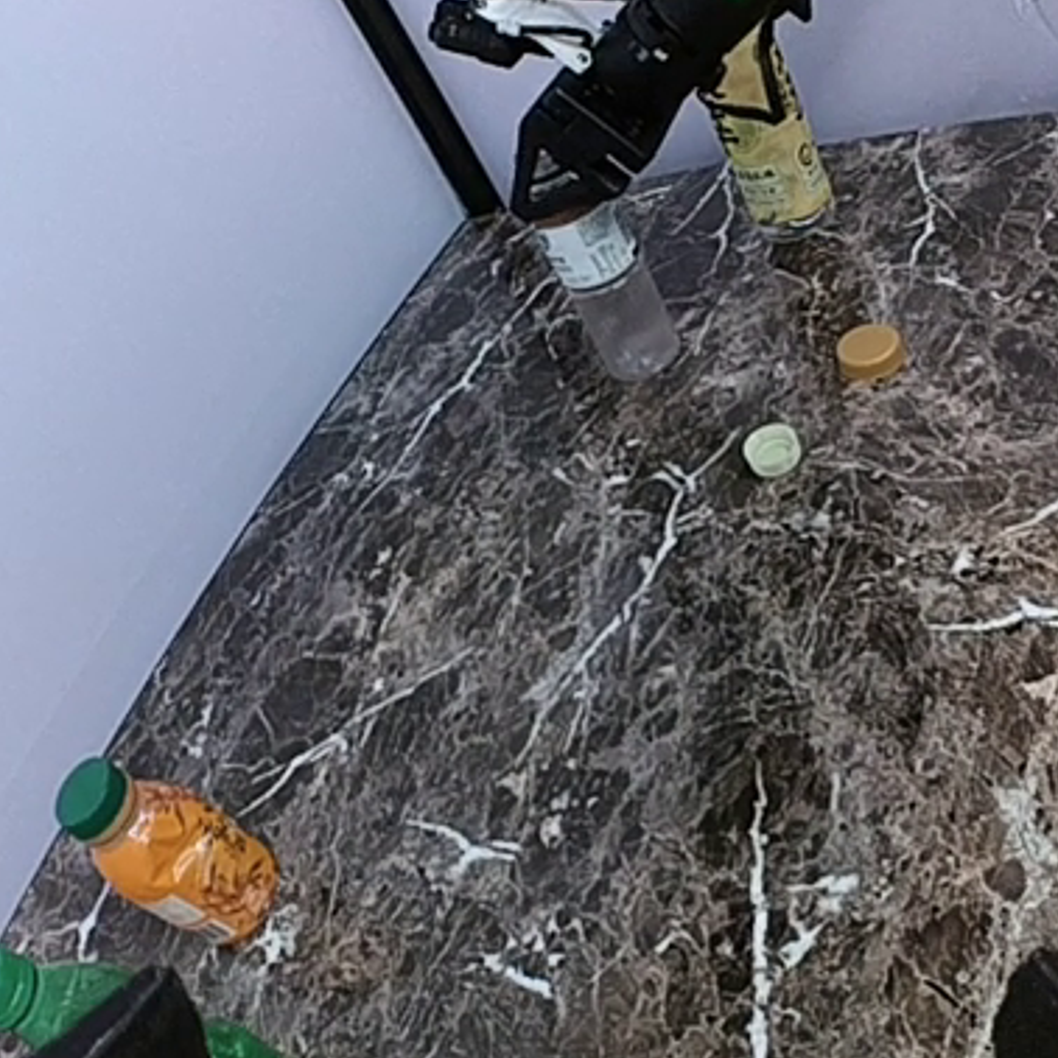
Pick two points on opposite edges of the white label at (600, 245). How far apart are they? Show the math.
Real size ~ 4.9 cm
Opposite edges: (552, 264), (628, 235)
Size in pixels = sqrt((628 - 552)**2 + (264 - 235)**2) = 81 px
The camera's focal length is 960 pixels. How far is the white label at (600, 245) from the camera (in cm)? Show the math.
Distance from the camera = focal length * real size / size in pixels = 960 * 4.9 / 81 = 58.1 cm
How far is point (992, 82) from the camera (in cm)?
72.5
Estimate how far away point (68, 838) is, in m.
0.56
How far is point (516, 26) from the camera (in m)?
0.46
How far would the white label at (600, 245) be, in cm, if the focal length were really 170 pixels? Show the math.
Distance from the camera = focal length * real size / size in pixels = 170 * 4.9 / 81 = 10.3 cm
